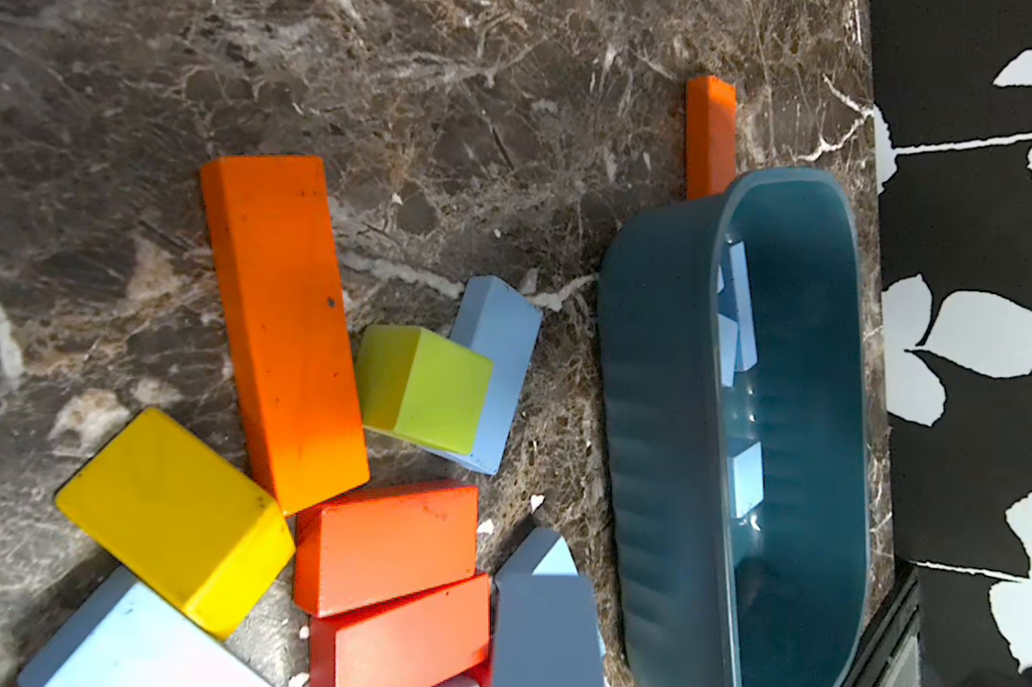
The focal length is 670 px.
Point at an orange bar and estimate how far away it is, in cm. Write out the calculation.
Position in the image: (268, 216)
Opposite edges: (229, 340), (344, 321)
Apparent span = √((344 − 229)² + (340 − 321)²) = 117 px
Real span ≈ 3.0 cm
Depth = focal length × real span ÷ apparent span = 670 × 3.0 ÷ 117 = 17.2 cm
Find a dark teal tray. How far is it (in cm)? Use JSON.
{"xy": [698, 612], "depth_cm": 26.9}
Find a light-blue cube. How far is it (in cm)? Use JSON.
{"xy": [500, 324], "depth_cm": 23.4}
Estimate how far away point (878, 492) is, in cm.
60.7
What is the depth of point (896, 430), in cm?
67.7
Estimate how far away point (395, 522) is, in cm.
20.3
